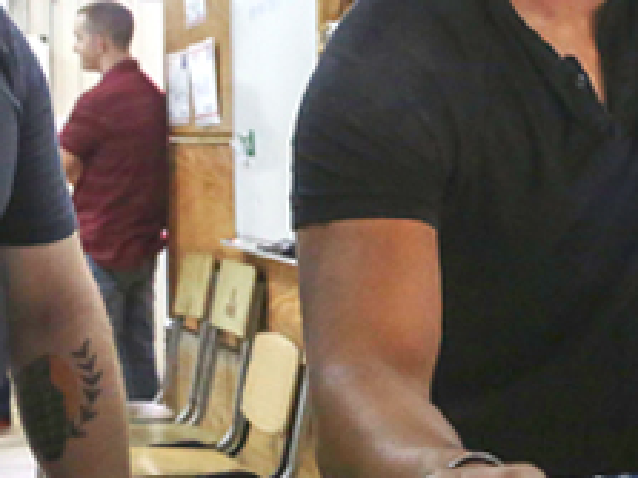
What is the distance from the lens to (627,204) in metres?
1.40

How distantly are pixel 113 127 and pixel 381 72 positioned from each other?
4050 mm

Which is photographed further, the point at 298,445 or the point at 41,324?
the point at 298,445

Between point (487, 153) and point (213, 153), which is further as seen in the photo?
point (213, 153)

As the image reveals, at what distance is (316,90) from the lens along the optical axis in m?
1.38

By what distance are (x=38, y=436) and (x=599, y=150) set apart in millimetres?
686

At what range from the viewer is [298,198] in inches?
53.8

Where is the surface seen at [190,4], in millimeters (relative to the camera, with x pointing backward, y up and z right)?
(-5023, 761, -417)

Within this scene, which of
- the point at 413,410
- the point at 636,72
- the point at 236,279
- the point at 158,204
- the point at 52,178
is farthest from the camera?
the point at 158,204

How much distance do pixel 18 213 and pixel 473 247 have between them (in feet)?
1.71

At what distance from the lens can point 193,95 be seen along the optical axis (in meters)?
4.98

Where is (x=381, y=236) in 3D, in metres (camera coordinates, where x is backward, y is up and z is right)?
(-1.31, 0.00, 0.05)

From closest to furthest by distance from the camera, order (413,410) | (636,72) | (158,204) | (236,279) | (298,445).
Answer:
(413,410) → (636,72) → (298,445) → (236,279) → (158,204)

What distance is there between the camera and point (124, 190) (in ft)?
17.8

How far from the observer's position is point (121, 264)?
5.47m

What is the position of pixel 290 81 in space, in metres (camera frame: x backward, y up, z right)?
(-3.98, 0.40, -0.07)

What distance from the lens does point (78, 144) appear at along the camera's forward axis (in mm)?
5347

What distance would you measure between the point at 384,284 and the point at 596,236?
0.75ft

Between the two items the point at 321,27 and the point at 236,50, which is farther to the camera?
the point at 236,50

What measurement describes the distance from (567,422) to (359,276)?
28 centimetres

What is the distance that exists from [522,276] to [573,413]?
5.7 inches

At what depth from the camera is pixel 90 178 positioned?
5.42 metres

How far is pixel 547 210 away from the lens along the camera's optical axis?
1.38 meters
